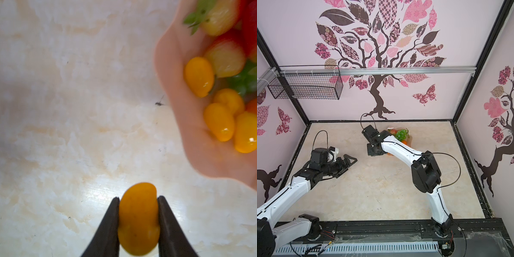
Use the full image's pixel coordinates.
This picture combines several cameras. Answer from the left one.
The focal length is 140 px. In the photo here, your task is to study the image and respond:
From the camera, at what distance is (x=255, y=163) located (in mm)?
143

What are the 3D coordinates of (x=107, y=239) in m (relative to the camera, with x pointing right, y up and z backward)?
(-0.009, -0.045, -0.065)

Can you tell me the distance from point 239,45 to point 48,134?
26.1 centimetres

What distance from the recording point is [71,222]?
227mm

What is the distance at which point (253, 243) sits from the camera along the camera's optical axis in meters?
0.18

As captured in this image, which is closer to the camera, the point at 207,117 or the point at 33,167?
the point at 207,117

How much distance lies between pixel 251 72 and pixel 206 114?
0.06 metres

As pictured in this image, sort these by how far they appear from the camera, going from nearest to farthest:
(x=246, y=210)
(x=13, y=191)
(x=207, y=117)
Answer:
(x=207, y=117) < (x=246, y=210) < (x=13, y=191)

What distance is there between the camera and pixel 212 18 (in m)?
0.13

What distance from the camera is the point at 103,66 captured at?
203mm

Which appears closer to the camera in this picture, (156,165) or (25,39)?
(156,165)

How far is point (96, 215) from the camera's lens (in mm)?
219

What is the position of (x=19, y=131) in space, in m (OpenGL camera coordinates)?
(-0.164, -0.003, -0.233)

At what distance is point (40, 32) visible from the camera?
0.711 ft

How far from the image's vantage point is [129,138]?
20.3 centimetres

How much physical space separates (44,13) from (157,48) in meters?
0.19

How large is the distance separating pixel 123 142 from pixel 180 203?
0.11m

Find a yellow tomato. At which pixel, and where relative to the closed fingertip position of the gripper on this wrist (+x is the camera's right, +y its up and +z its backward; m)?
(138, 222), offset (-0.003, 0.002, 0.019)
